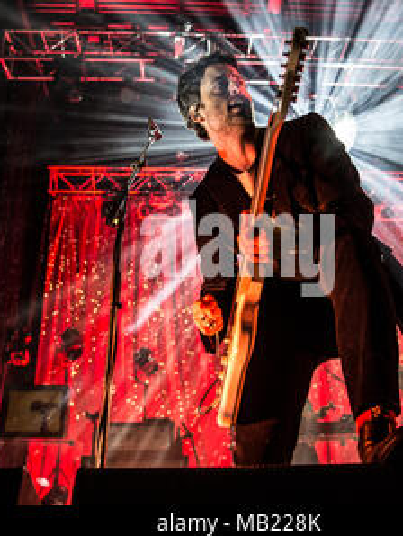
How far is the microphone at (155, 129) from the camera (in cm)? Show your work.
Edges: (148, 118), (157, 141)
Real span across the line of sight: about 15.6 cm
Apparent span = sqrt((157 - 148)^2 + (141 - 118)^2) = 25 px
Focal length: about 460 px
Depth = focal length * real span / apparent span = 460 * 15.6 / 25 = 287.0 cm
